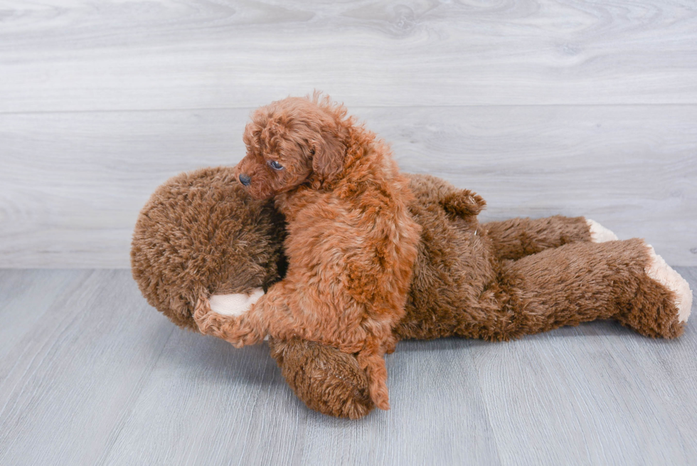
**From the image, estimate how long the brown teddy bear really is. Use inches. Format: JSON**
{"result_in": 23.0}

**Tell me how wide the brown teddy bear is. Use inches. Format: JSON**
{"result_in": 9.8}

**What's the depth to the brown teddy bear? Use inches. Format: JSON**
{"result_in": 25.6}

**Need depth of the curly red puppy at column 328, row 233 from the camera. Use inches. Format: JSON**
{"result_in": 22.5}

